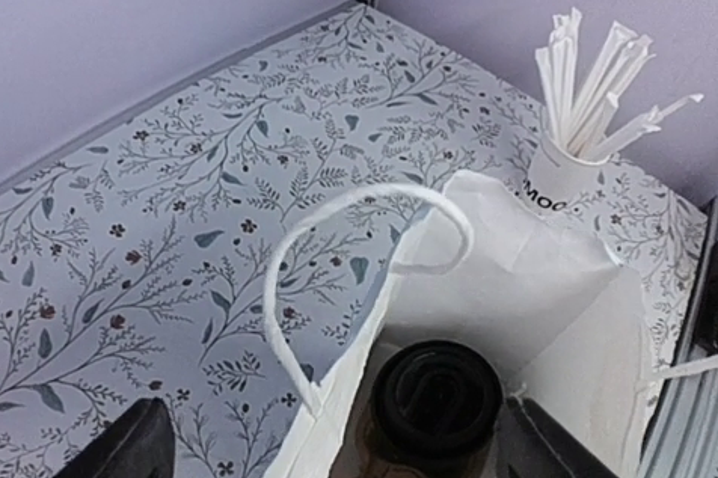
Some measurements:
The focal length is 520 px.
gripper to the black round lid at <436, 394>: go left or go right? That's right.
The bag at <534, 294> — left of the gripper or not? True or false? false
How far forward is the black round lid at <436, 394>, measured from the fingertips along where the gripper points? (in mm) No need to be exact. Looks like 156 mm.
Along the approach axis only, how far from the fingertips to the bag at <534, 294>? (in mm) No need to be exact. Roughly 167 mm.
